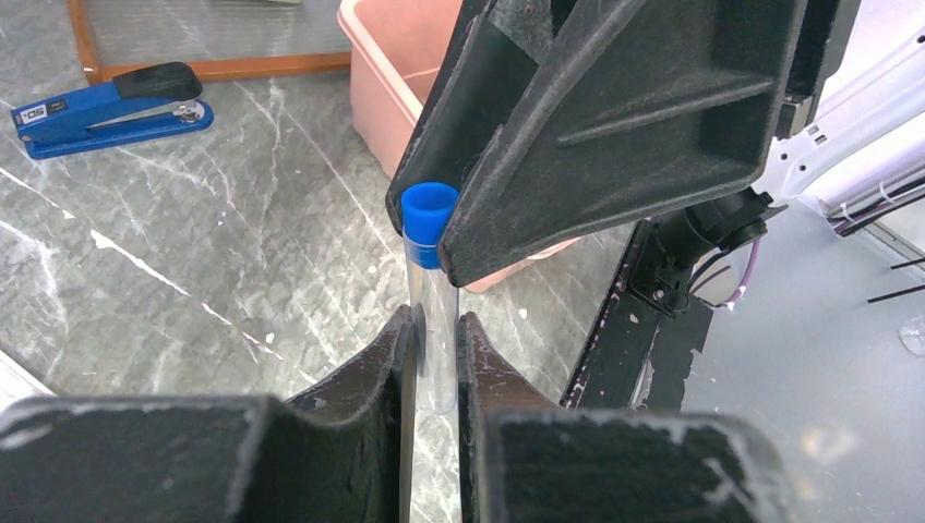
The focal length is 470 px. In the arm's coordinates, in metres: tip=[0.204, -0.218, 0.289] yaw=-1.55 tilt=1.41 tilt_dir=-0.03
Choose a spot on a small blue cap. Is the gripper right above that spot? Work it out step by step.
Small blue cap: pixel (429, 198)
Where the gripper would land: (442, 319)
Gap right in the image: about -0.017 m
Gap up in the image: about 0.006 m
Image right, in the arm's axes = (cos(yaw), sin(yaw)) = (cos(-1.55), sin(-1.55)) = (0.021, -1.000)
Image up, in the arm's axes = (-sin(yaw), cos(yaw)) = (1.000, 0.021)
Move = gap right * image right + gap up * image up = -0.017 * (0.021, -1.000) + 0.006 * (1.000, 0.021) = (0.006, 0.017) m
Target = tip + move = (0.204, -0.218) + (0.006, 0.017) = (0.210, -0.201) m
Length of the move = sqrt(0.006^2 + 0.017^2) = 0.018 m
Lined up (within 0.02 m)? 0.018 < 0.02, so yes
